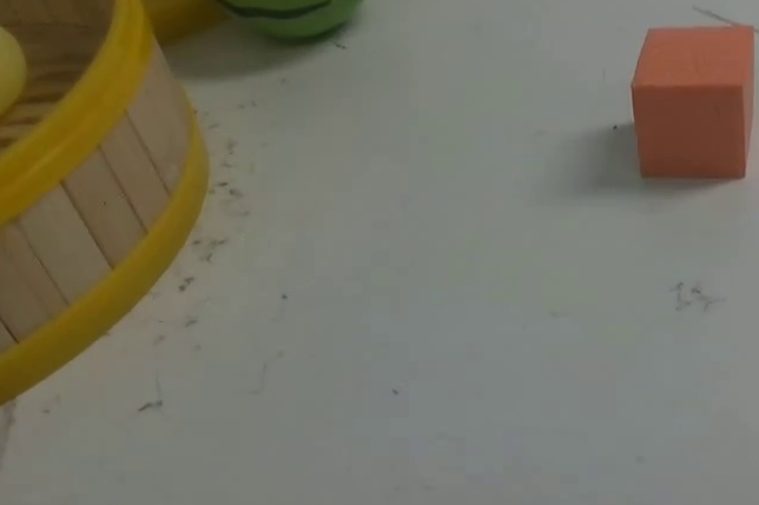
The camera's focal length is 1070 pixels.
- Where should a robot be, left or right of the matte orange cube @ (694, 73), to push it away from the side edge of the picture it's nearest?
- Right.
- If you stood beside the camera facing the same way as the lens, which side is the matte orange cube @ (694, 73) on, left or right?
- Right.
